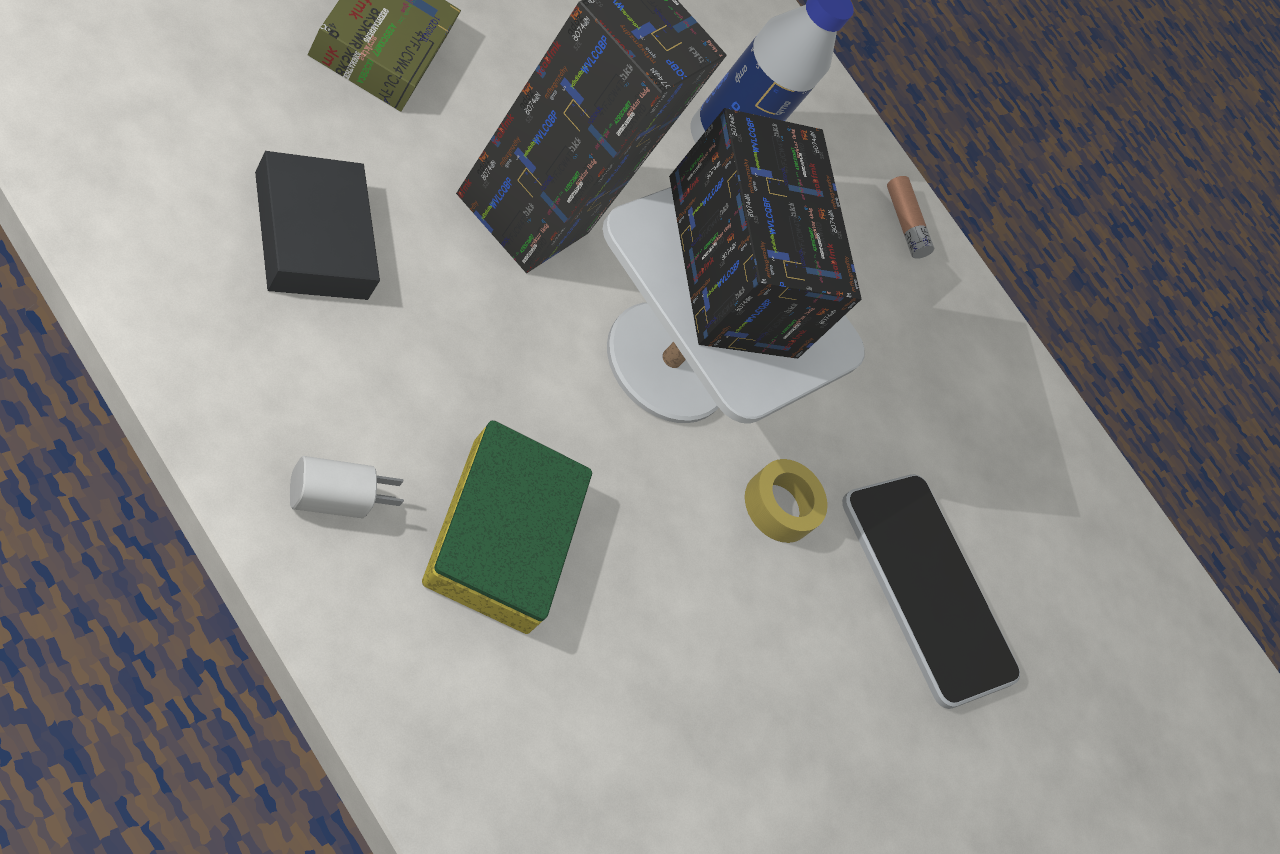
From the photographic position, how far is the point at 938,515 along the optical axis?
1129mm

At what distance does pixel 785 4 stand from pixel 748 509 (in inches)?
19.01

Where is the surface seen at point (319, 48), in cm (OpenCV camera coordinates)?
(-20.9, -24.7, 106.3)

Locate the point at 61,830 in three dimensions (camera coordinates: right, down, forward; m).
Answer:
(-0.519, 0.362, 1.459)

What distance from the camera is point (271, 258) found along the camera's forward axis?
3.174 feet

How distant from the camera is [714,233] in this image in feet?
3.18

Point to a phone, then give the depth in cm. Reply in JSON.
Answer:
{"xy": [931, 590], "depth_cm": 109.4}

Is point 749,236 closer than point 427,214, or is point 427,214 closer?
point 749,236

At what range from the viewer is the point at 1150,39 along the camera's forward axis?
9.612 feet

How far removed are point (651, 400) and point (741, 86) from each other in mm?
250

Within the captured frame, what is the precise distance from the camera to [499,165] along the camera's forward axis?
1035 mm

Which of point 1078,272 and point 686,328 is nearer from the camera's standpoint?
point 686,328

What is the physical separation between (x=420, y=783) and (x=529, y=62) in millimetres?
539

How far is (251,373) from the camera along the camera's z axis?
0.94 meters

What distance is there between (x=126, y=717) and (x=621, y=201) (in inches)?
29.46

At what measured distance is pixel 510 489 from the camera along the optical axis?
0.95m

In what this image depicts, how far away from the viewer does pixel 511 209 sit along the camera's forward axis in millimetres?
1048

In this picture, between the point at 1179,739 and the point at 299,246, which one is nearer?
the point at 299,246
